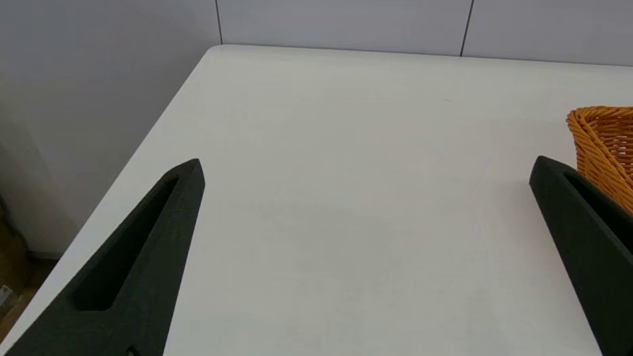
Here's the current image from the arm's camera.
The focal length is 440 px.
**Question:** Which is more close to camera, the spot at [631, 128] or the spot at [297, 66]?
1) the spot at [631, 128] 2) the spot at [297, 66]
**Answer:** 1) the spot at [631, 128]

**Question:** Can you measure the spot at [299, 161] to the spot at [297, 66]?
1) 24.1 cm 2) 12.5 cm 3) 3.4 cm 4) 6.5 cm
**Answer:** 1) 24.1 cm

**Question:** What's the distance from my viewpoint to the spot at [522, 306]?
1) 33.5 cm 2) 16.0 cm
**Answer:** 1) 33.5 cm

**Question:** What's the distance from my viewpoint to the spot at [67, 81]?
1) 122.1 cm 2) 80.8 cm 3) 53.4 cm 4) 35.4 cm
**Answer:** 2) 80.8 cm

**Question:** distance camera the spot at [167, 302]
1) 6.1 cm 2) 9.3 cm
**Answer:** 2) 9.3 cm

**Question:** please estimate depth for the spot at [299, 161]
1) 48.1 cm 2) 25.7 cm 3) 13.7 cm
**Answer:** 1) 48.1 cm

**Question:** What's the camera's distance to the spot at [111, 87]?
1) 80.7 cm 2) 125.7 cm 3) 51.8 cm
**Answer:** 1) 80.7 cm

